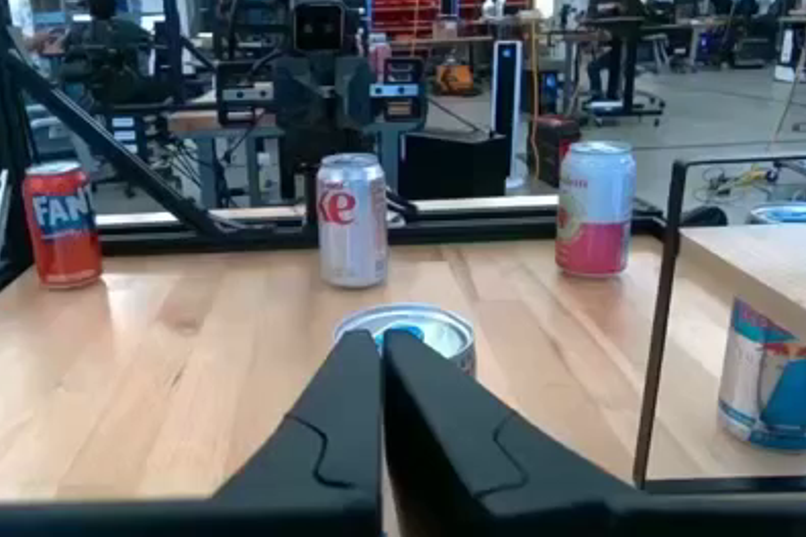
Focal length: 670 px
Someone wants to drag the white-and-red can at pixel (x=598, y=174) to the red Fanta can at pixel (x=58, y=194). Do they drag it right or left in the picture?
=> left
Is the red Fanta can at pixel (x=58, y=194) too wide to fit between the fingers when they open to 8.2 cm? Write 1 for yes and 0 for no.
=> 0
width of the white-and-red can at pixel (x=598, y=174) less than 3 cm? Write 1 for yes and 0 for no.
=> 0
